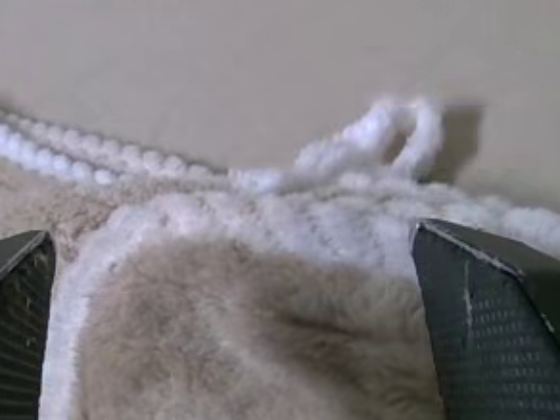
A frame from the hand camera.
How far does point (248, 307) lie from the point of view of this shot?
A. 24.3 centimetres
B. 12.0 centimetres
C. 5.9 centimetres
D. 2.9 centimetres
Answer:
B
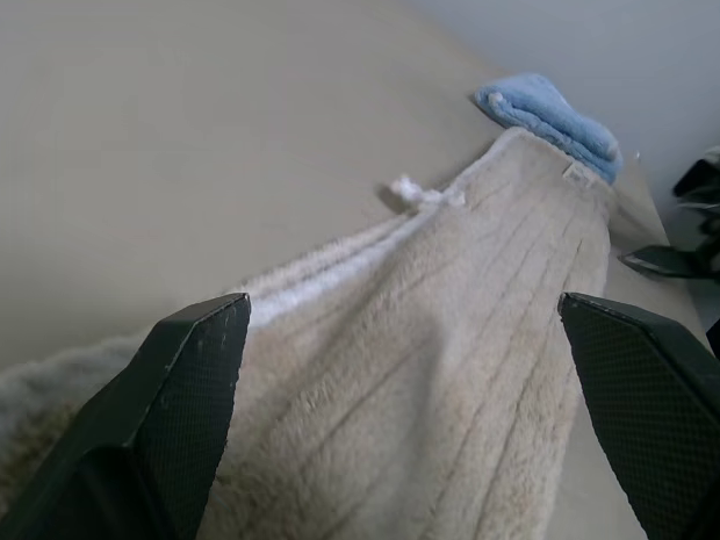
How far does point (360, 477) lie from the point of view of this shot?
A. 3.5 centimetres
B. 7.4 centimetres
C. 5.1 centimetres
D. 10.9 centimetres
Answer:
D
